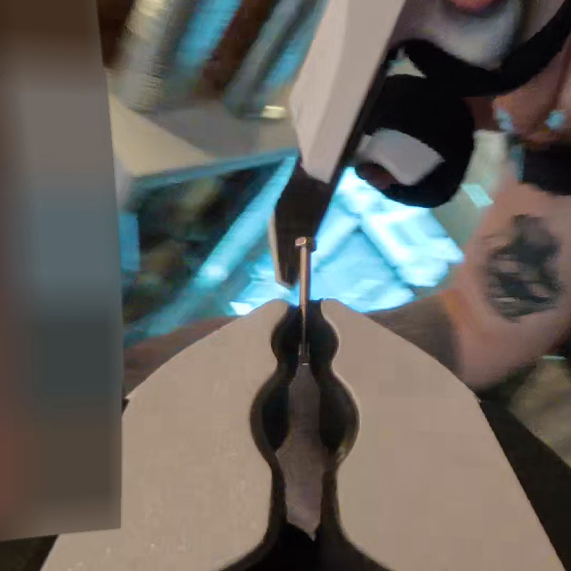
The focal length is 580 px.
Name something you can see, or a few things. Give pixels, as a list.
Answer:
- thin metal screw (305, 289)

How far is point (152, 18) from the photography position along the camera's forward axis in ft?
10.108

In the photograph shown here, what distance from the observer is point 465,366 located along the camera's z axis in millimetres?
449

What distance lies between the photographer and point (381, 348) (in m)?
0.107

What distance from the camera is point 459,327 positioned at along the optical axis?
0.441 meters

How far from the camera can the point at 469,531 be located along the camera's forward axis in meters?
0.070

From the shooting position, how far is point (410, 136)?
0.197 metres
